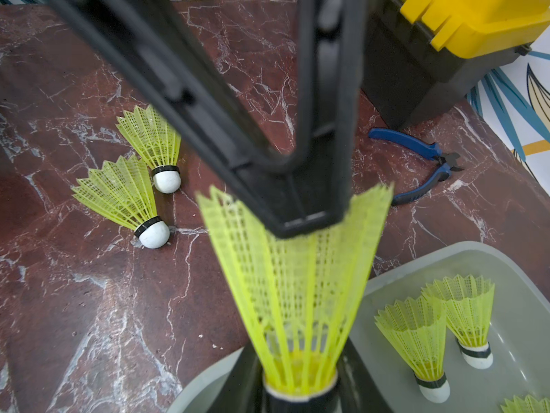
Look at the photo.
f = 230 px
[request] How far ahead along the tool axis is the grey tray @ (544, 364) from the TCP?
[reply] 7.9 cm
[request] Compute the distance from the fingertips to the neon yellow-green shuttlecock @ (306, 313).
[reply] 3.8 cm
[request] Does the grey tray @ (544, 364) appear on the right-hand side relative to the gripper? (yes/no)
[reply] yes
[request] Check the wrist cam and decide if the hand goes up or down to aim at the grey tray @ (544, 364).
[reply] down
